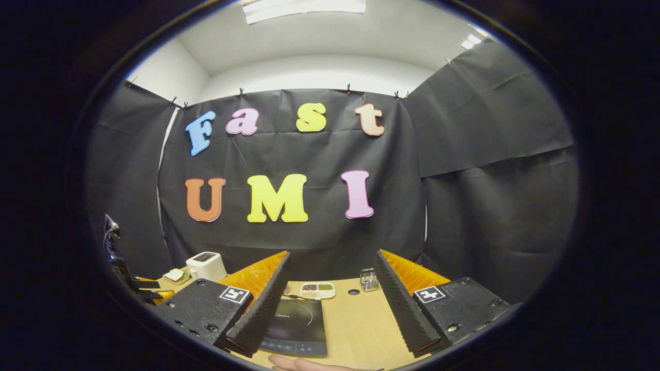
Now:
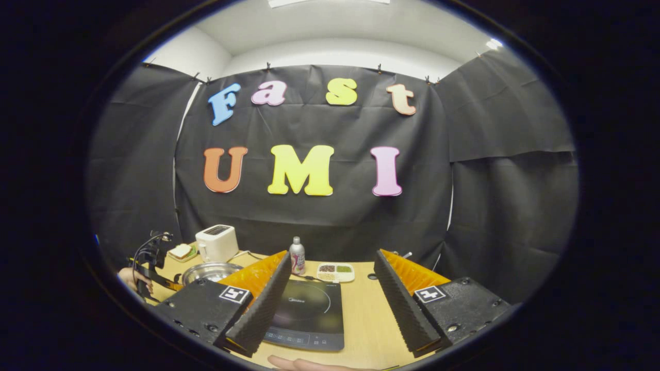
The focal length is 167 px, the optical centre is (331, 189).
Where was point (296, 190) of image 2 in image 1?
[273, 218]
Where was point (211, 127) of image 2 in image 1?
[189, 156]
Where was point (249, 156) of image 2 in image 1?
[228, 187]
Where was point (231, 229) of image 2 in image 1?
[217, 255]
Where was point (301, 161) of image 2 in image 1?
[276, 190]
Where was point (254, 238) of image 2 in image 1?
[240, 263]
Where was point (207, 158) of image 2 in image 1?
[188, 188]
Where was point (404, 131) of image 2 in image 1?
[373, 152]
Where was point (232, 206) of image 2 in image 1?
[216, 234]
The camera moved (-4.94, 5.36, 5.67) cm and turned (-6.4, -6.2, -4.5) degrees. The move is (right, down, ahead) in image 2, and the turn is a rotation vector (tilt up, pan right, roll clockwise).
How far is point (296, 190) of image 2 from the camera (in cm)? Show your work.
In image 1: (273, 218)
Lens distortion: small
With the camera's turn undone = (273, 218) rotated by (6.4, 6.2, 4.5) degrees = (292, 195)
Parallax in y = 195 - 190 = 5 px, too small to triangulate
Depth by eye ≈ 90.3 cm
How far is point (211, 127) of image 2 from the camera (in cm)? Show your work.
In image 1: (189, 156)
Lens distortion: too large to triangulate
Depth by eye ≈ 84.7 cm
